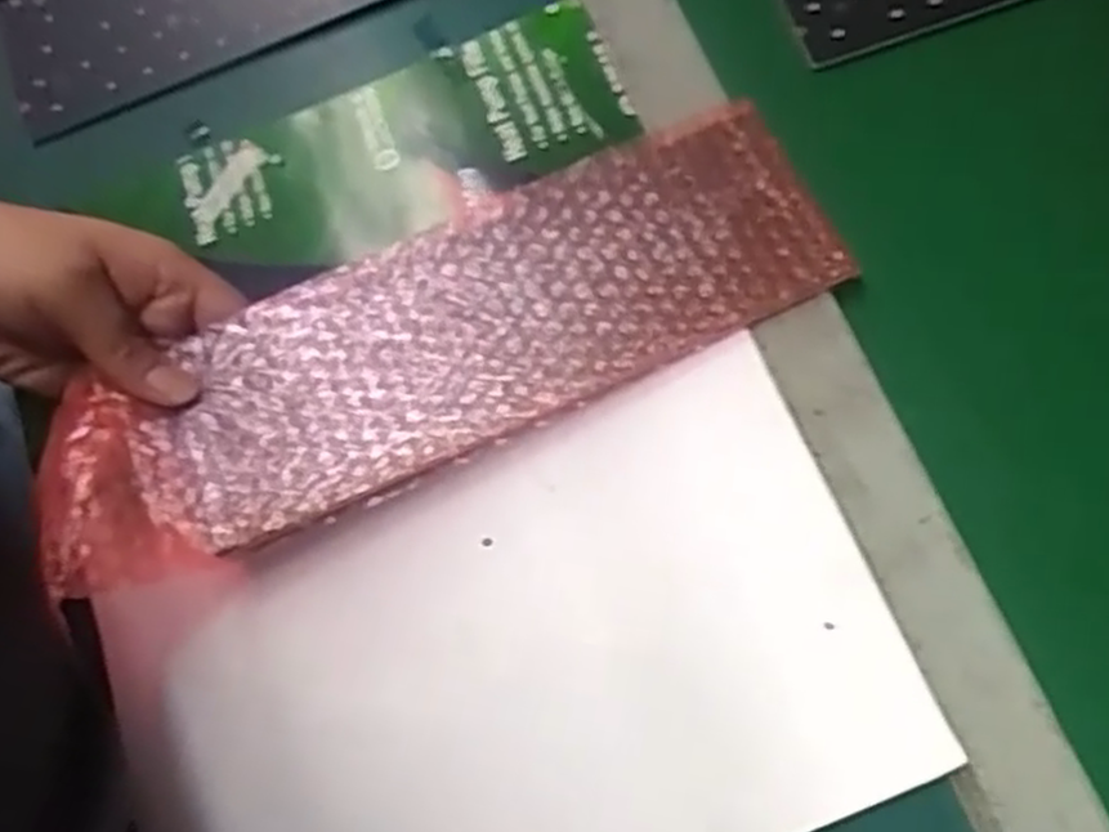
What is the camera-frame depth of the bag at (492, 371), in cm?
39.4
